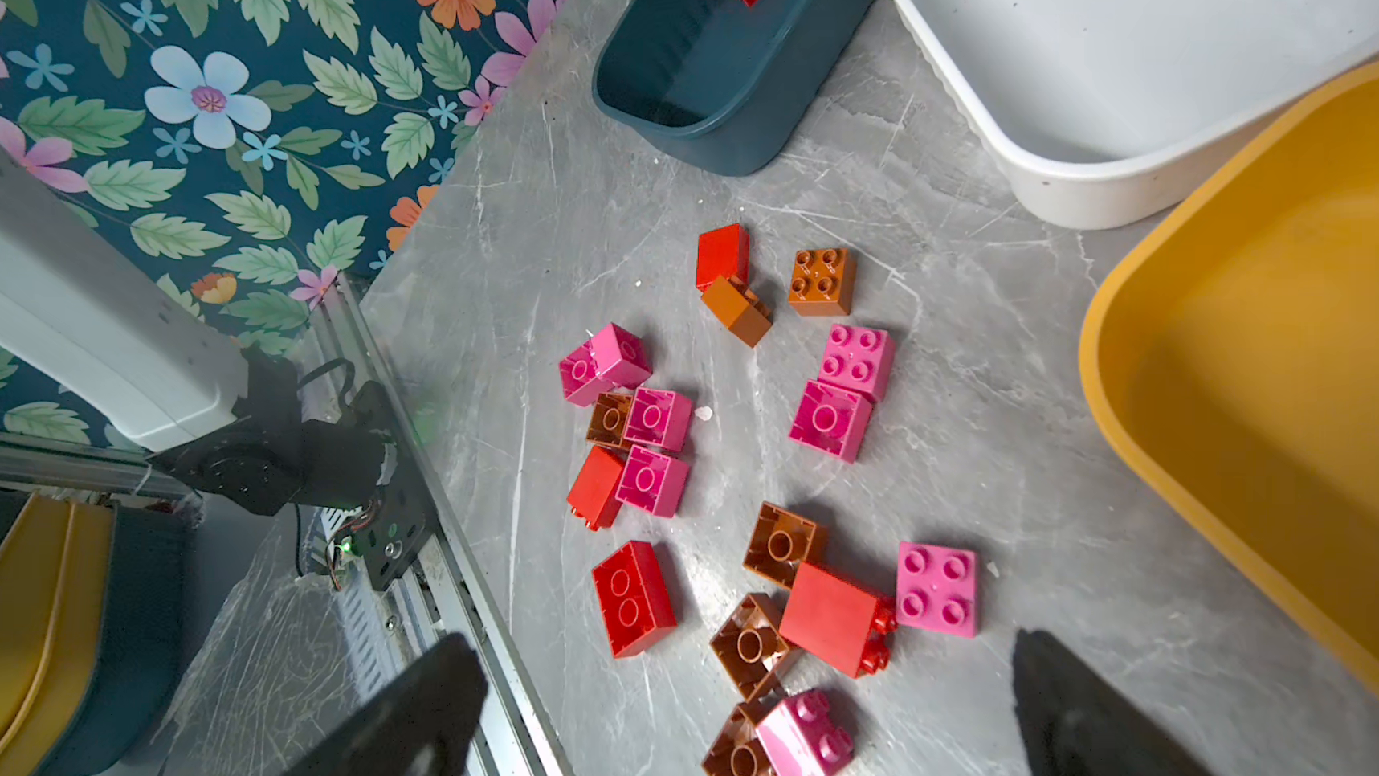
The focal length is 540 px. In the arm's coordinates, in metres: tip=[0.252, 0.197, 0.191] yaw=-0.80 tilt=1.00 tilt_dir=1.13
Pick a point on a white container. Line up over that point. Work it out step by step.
White container: at (1121, 20)
Spot straight below the gripper: (935, 650)
Offset right in the image ~ 0.139 m
Offset up in the image ~ 0.279 m
Image right, in the arm's axes = (cos(yaw), sin(yaw)) = (cos(-0.80), sin(-0.80)) = (0.697, -0.717)
Image up, in the arm's axes = (-sin(yaw), cos(yaw)) = (0.717, 0.697)
Move = offset right * image right + offset up * image up = 0.139 * (0.697, -0.717) + 0.279 * (0.717, 0.697) = (0.297, 0.095) m
Goal = tip + move = (0.252, 0.197) + (0.297, 0.095) = (0.549, 0.292) m
Length of the move = sqrt(0.297**2 + 0.095**2) = 0.312 m
Lined up before moving (within 0.02 m)? 0.312 >= 0.02, so no
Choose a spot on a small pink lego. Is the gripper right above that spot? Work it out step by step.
Small pink lego: at (934, 590)
Spot straight below the gripper: (935, 650)
Offset right in the image ~ 0.007 m
Offset up in the image ~ 0.021 m
Image right, in the arm's axes = (cos(yaw), sin(yaw)) = (cos(-0.80), sin(-0.80)) = (0.697, -0.717)
Image up, in the arm's axes = (-sin(yaw), cos(yaw)) = (0.717, 0.697)
Move = offset right * image right + offset up * image up = 0.007 * (0.697, -0.717) + 0.021 * (0.717, 0.697) = (0.020, 0.010) m
Goal = tip + move = (0.252, 0.197) + (0.020, 0.010) = (0.272, 0.207) m
Length of the move = sqrt(0.020**2 + 0.010**2) = 0.022 m
Lined up (within 0.02 m)? 0.022 >= 0.02, so no
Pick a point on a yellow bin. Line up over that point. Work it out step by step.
Yellow bin: at (1282, 332)
Spot straight below the gripper: (935, 650)
Offset right in the image ~ 0.148 m
Offset up in the image ~ 0.106 m
Image right, in the arm's axes = (cos(yaw), sin(yaw)) = (cos(-0.80), sin(-0.80)) = (0.697, -0.717)
Image up, in the arm's axes = (-sin(yaw), cos(yaw)) = (0.717, 0.697)
Move = offset right * image right + offset up * image up = 0.148 * (0.697, -0.717) + 0.106 * (0.717, 0.697) = (0.179, -0.032) m
Goal = tip + move = (0.252, 0.197) + (0.179, -0.032) = (0.431, 0.165) m
Length of the move = sqrt(0.179**2 + (-0.032)**2) = 0.182 m
Lined up before moving (within 0.02 m)? 0.182 >= 0.02, so no
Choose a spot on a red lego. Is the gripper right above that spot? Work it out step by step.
Red lego: at (629, 582)
Spot straight below the gripper: (935, 650)
Offset right in the image ~ -0.155 m
Offset up in the image ~ 0.028 m
Image right, in the arm's axes = (cos(yaw), sin(yaw)) = (cos(-0.80), sin(-0.80)) = (0.697, -0.717)
Image up, in the arm's axes = (-sin(yaw), cos(yaw)) = (0.717, 0.697)
Move = offset right * image right + offset up * image up = -0.155 * (0.697, -0.717) + 0.028 * (0.717, 0.697) = (-0.088, 0.131) m
Goal = tip + move = (0.252, 0.197) + (-0.088, 0.131) = (0.164, 0.328) m
Length of the move = sqrt((-0.088)**2 + 0.131**2) = 0.158 m
Lined up (within 0.02 m)? 0.158 >= 0.02, so no
